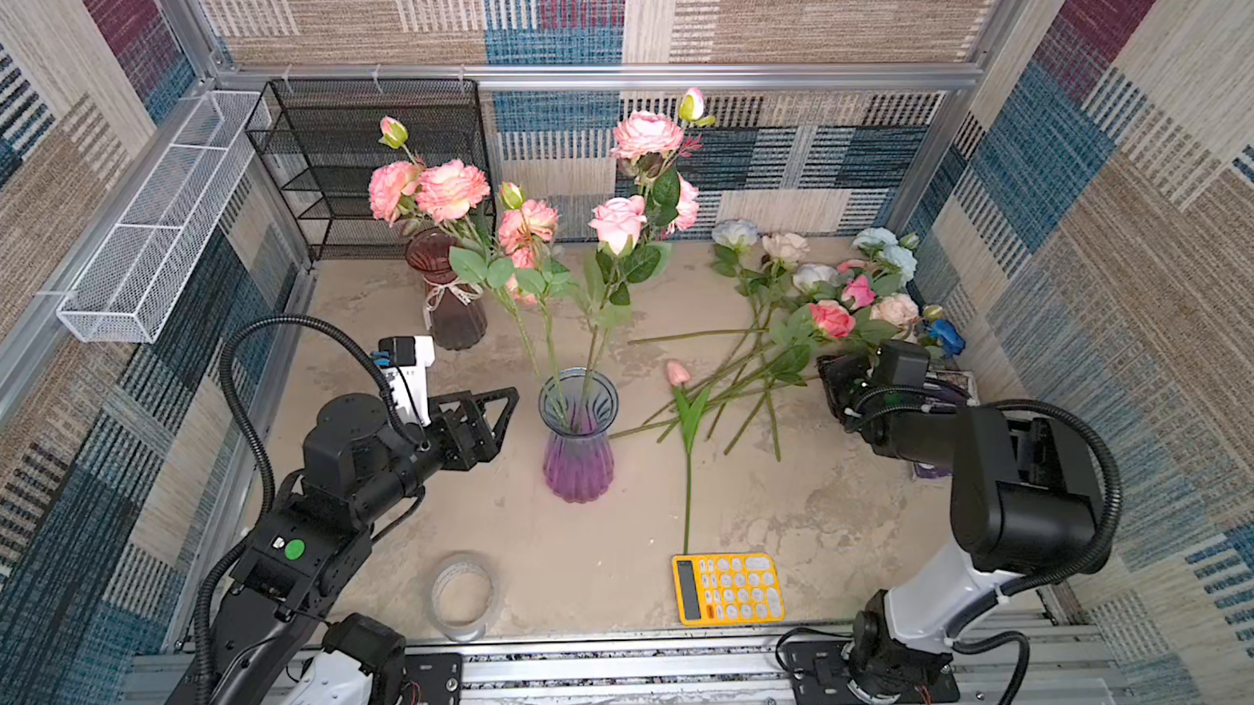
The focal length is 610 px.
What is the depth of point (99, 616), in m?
0.71
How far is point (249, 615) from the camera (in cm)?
45.6
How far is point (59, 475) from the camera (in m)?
0.67
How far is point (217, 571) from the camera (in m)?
0.48
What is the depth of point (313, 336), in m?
1.10
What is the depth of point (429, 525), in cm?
87.4
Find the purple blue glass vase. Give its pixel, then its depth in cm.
(582, 404), 80.1 cm
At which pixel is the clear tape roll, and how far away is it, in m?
(465, 590), 0.817 m
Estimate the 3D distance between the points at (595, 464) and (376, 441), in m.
0.50
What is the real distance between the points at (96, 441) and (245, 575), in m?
0.40
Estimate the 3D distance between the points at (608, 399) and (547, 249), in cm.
20.6
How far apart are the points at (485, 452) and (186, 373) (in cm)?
55.8
